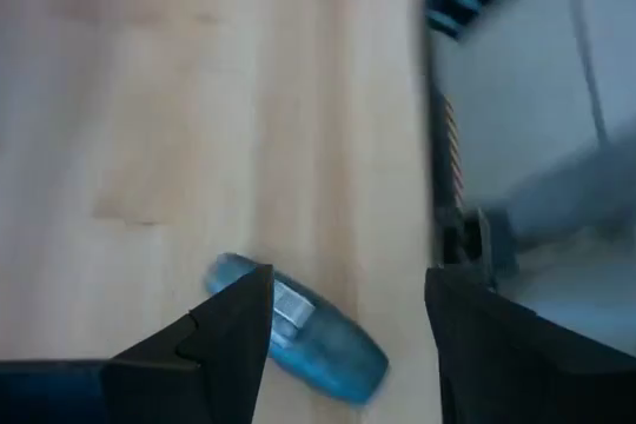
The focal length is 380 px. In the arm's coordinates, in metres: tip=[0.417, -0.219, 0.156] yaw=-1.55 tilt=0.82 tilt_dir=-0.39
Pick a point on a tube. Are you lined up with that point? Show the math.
Tube: pixel (318, 342)
Going straight down, the gripper lands at: (244, 326)
Gap right in the image ≈ 0.030 m
Gap up in the image ≈ -0.011 m
Image right, in the arm's axes = (cos(yaw), sin(yaw)) = (cos(-1.55), sin(-1.55)) = (0.021, -1.000)
Image up, in the arm's axes = (-sin(yaw), cos(yaw)) = (1.000, 0.021)
Move = gap right * image right + gap up * image up = 0.030 * (0.021, -1.000) + (-0.011) * (1.000, 0.021) = (-0.010, -0.030) m
New position = tip + move = (0.417, -0.219) + (-0.010, -0.030) = (0.407, -0.249) m
Distance to move = sqrt((-0.010)^2 + (-0.030)^2) = 0.032 m
Lined up (within 0.02 m)? 0.032 >= 0.02, so no
